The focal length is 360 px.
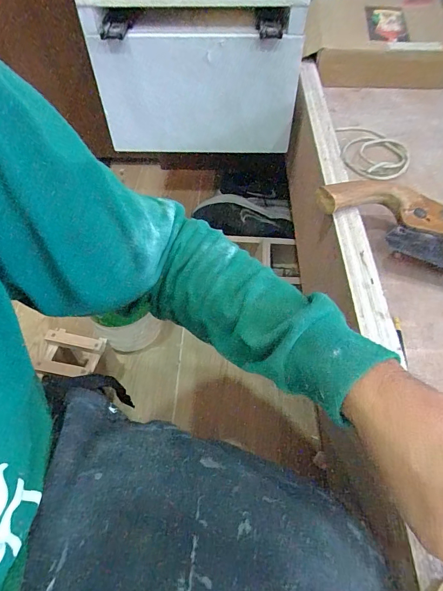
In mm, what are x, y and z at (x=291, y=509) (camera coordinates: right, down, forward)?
(49, 151, 257)

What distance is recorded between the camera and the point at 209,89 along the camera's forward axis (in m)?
0.668

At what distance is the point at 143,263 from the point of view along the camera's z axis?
0.977ft

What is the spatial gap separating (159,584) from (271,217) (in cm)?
82.6

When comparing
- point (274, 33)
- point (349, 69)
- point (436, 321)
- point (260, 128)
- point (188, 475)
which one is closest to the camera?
point (188, 475)

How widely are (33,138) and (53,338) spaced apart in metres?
0.532

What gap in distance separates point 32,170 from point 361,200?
0.377 meters

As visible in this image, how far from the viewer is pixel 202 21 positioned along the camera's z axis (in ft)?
1.914

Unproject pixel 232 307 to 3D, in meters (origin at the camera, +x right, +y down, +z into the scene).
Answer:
(0.009, 0.009, 0.287)

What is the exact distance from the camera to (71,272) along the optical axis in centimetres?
26.1

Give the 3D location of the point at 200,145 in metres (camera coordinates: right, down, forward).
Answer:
(-0.043, -0.301, 0.725)

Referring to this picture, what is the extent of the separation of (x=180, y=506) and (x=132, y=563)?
0.049m

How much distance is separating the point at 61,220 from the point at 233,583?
259mm

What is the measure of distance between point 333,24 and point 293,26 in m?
0.332

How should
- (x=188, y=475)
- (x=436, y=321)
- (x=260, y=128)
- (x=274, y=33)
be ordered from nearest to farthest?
(x=188, y=475), (x=436, y=321), (x=274, y=33), (x=260, y=128)

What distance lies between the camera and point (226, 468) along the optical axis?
0.978 ft

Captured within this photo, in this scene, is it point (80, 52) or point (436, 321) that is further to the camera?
point (80, 52)

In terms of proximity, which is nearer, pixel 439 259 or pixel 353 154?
pixel 439 259

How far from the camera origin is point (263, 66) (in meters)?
0.631

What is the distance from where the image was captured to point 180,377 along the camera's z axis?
78.3cm

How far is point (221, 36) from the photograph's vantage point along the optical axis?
59.0cm

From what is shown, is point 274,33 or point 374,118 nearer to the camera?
point 274,33

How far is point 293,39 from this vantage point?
0.592 meters
